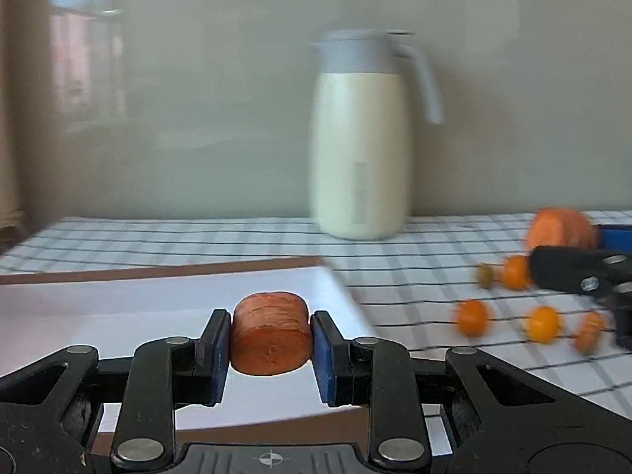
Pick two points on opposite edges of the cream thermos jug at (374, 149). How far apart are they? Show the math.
Actual size: about 27.1 cm
Edges: (370, 239), (381, 31)
Size in the image = sqrt((381 - 370)^2 + (239 - 31)^2) = 208 px
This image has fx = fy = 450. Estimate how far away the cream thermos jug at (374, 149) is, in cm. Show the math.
Depth = focal length * actual size / size in the image = 450 * 27.1 / 208 = 58.6 cm
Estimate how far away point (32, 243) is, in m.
0.600
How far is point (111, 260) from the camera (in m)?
0.541
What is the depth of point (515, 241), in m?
0.544
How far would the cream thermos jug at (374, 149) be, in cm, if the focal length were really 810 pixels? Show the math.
Depth = focal length * actual size / size in the image = 810 * 27.1 / 208 = 105.5 cm
